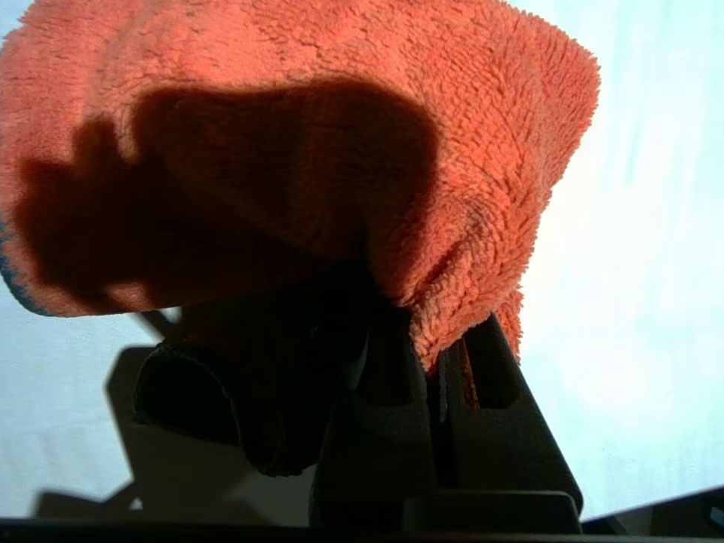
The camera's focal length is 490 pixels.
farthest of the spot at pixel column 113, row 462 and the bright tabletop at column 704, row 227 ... bright tabletop at column 704, row 227
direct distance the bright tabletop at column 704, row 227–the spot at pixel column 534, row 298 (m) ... 0.067
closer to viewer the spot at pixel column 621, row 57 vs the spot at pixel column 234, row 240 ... spot at pixel column 234, row 240
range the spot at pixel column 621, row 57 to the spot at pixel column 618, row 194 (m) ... 0.042
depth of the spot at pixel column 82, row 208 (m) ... 0.117
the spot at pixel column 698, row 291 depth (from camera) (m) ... 0.170
